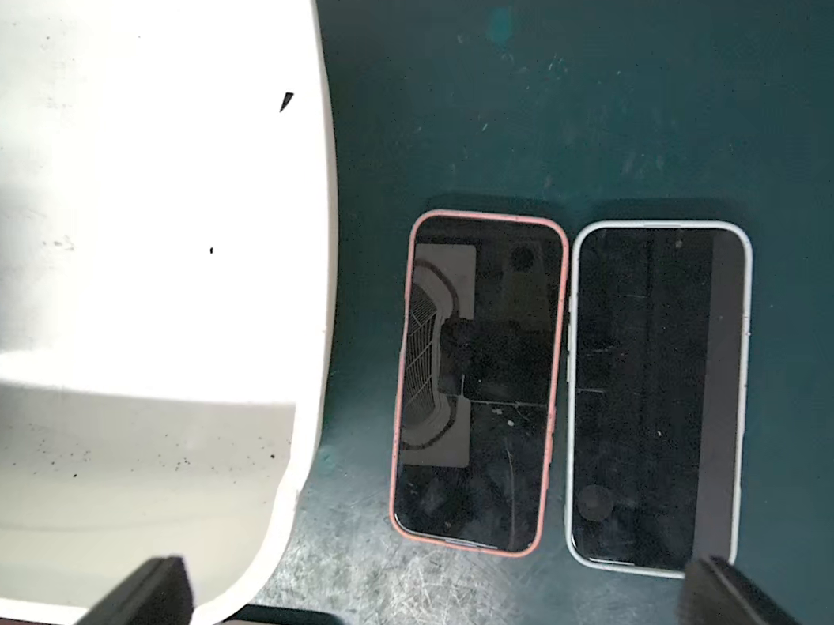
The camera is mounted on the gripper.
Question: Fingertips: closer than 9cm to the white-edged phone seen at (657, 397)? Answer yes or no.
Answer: No.

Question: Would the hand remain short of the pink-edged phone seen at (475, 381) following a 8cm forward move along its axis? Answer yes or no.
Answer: Yes.

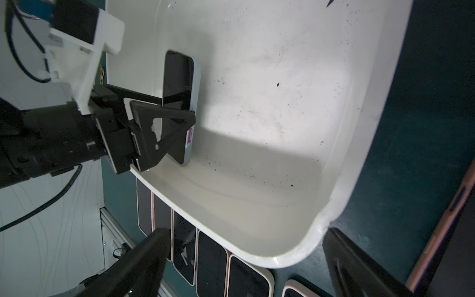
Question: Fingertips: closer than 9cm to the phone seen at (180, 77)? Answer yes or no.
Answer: No.

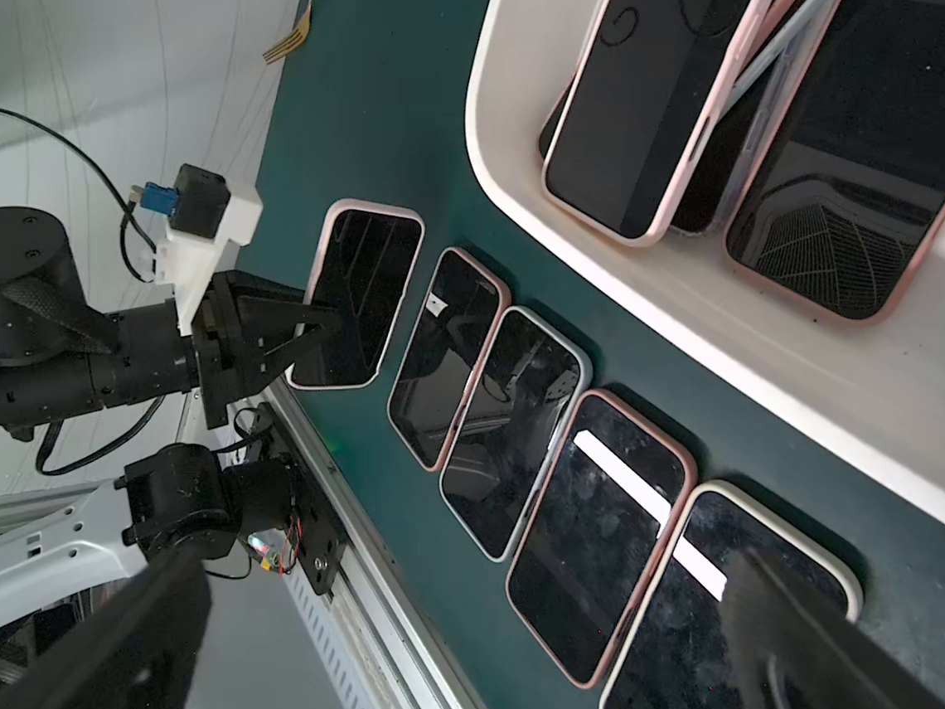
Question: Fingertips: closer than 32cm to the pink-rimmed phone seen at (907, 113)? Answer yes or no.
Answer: Yes.

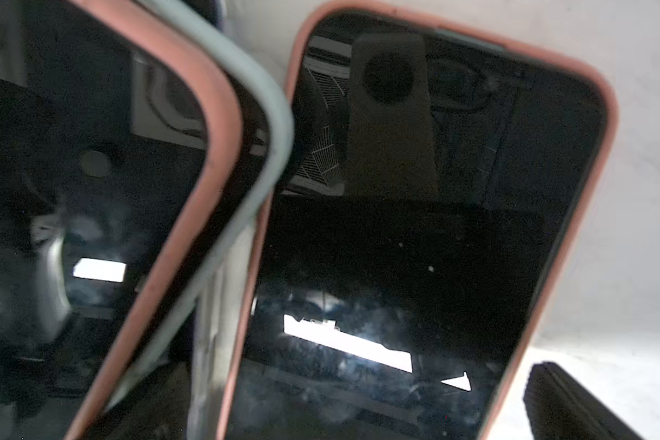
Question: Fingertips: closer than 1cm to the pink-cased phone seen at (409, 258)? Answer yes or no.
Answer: No.

